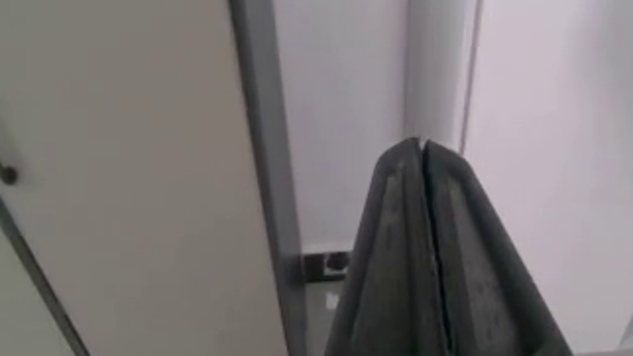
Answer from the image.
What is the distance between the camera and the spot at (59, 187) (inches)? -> 23.7 inches
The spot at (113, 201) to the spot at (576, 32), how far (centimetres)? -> 43.5 centimetres
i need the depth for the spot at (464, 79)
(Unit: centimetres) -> 52.7 centimetres
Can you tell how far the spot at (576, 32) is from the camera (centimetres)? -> 49.7 centimetres
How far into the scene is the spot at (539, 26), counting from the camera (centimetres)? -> 49.4 centimetres
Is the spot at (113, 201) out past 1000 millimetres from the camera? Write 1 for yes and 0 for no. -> 0
